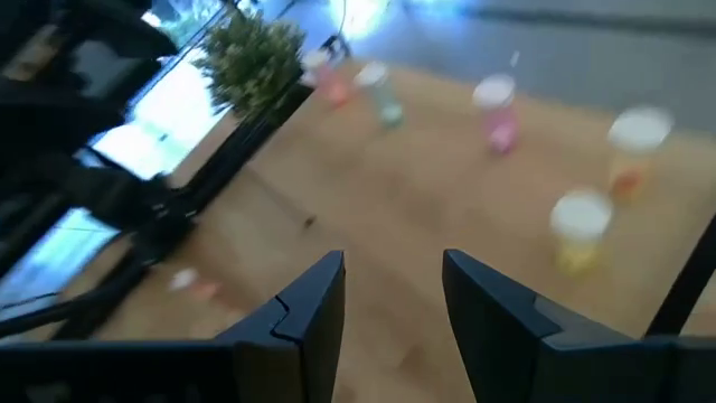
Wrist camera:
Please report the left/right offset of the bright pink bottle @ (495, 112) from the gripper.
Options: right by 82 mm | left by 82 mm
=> right by 82 mm
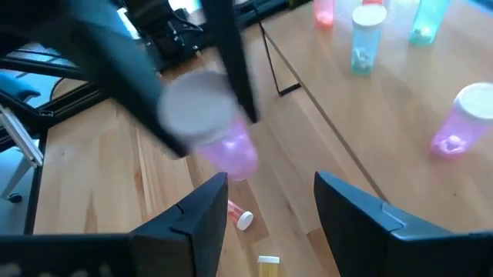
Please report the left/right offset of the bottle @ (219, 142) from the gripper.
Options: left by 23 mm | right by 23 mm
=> left by 23 mm
